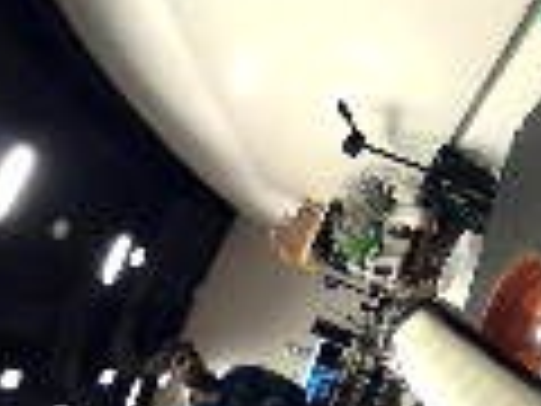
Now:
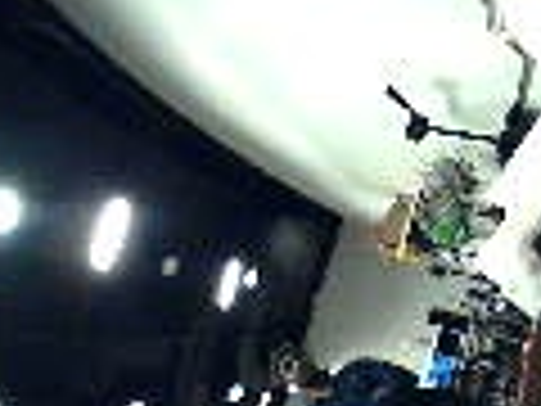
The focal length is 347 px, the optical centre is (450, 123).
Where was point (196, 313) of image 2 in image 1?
[78, 282]
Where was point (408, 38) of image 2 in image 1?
[370, 61]
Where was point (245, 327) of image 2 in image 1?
[125, 306]
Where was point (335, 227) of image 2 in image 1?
[229, 221]
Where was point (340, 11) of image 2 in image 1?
[314, 21]
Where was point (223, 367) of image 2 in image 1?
[97, 344]
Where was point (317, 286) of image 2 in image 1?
[202, 277]
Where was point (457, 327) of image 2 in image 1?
[341, 340]
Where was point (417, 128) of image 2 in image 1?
[352, 144]
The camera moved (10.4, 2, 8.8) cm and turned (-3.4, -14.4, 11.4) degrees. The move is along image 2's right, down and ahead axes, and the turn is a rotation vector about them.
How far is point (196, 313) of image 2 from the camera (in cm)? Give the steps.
Match in image 1: (78, 282)
Lens distortion: too large to triangulate
Depth by eye ≈ 330.0 cm
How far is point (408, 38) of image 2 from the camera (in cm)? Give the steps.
Match in image 1: (370, 61)
Lens distortion: small
Without the rotation = (370, 61) rotated by (3.4, 14.4, -11.4) degrees = (445, 50)
Shift in x = 445 - 408 = 37 px
Pixels from centre = 445 - 450 = -5 px
Depth = (focal length × move right - pixels from centre × move ahead) / shift = (347 × 10.4 - (-5) × 8.8) / 37 = (3608.8 - (-44)) / 37 = 3652.8 / 37 = 98.7 cm
